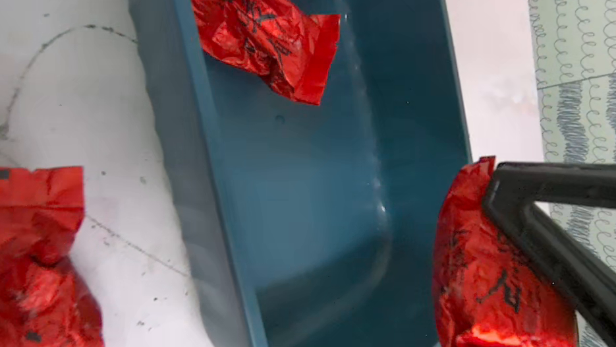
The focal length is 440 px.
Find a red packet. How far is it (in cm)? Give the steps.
Location: (504, 318)
Opposite edges: (439, 334), (542, 280)
Size in the image = sqrt((542 - 439)^2 + (334 - 280)^2) = 116 px
Real size ≈ 4.0 cm
Depth = focal length * real size / size in the image = 440 * 4.0 / 116 = 15.2 cm
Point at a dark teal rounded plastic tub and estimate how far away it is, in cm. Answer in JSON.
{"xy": [306, 189], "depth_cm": 25.4}
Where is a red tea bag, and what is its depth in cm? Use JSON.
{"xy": [3, 321], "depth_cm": 13.0}
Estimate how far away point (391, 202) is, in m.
0.293
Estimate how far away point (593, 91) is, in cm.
53.3
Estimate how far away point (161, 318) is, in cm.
19.4
